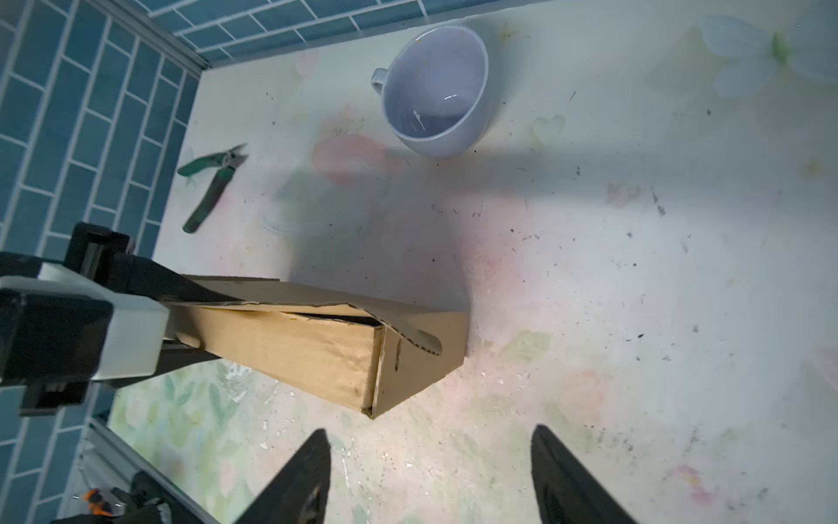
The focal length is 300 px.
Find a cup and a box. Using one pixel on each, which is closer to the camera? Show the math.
Cup: at (432, 86), depth ≈ 35.4 cm
Box: at (359, 350), depth ≈ 16.0 cm
Depths: 16.0 < 35.4
Answer: box
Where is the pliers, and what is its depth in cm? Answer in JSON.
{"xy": [228, 159], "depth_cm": 53.5}
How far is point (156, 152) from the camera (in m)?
0.63
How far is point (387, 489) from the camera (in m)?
0.34
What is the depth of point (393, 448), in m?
0.34
